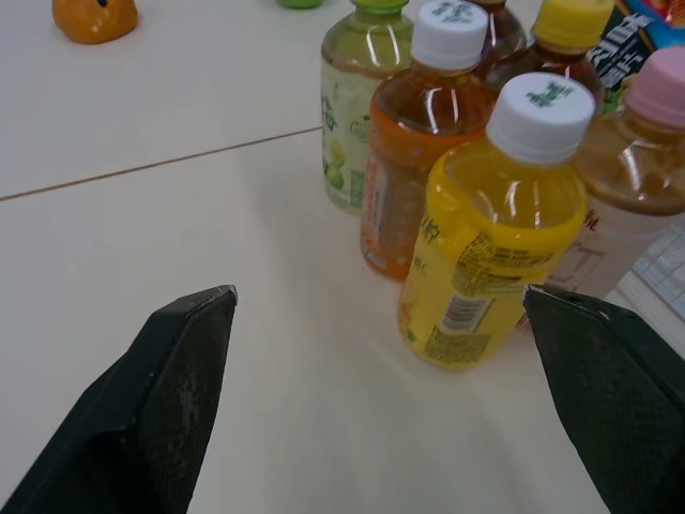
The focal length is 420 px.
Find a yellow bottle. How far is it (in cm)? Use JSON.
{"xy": [505, 193], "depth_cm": 14.5}
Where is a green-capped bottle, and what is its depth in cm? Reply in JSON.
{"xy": [365, 47], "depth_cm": 22.5}
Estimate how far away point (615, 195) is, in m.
0.168
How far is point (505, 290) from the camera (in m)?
0.166
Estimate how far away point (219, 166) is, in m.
0.345
